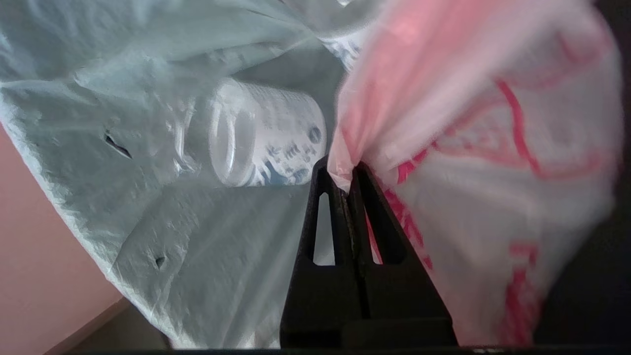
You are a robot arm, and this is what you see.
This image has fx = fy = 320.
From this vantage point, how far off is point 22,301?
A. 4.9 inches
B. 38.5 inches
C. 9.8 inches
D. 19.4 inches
D

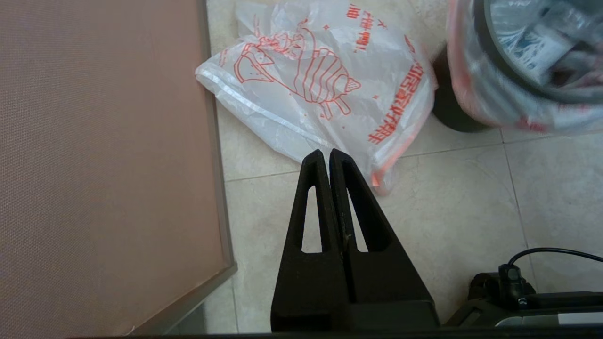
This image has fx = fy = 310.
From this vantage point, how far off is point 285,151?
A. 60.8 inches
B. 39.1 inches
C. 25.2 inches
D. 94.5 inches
C

